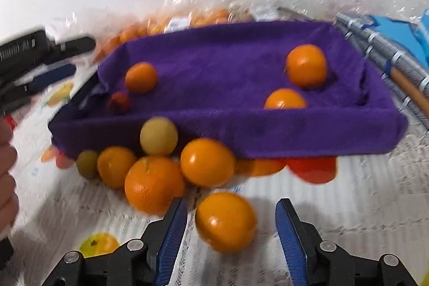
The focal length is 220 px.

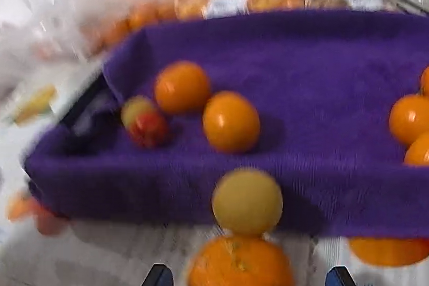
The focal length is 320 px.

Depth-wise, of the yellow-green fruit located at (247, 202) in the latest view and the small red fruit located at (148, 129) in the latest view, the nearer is the yellow-green fruit.
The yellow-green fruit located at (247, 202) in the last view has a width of 3 centimeters.
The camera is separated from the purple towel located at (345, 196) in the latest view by 13 centimeters.
